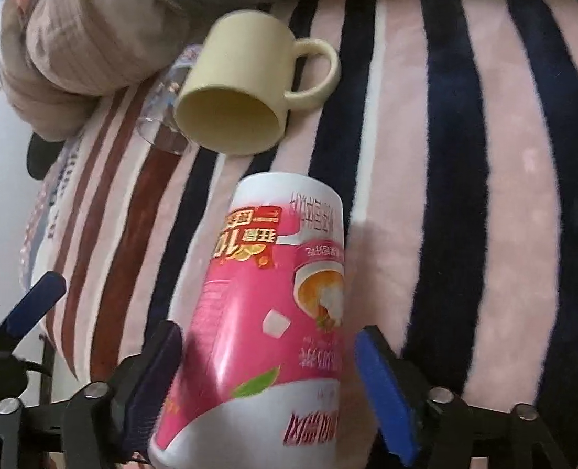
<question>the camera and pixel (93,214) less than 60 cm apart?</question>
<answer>yes</answer>
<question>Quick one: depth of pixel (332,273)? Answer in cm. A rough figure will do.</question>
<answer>~12 cm</answer>
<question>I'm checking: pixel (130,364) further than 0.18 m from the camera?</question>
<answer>no</answer>
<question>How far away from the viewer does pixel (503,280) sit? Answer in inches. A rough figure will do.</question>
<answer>~5 in</answer>
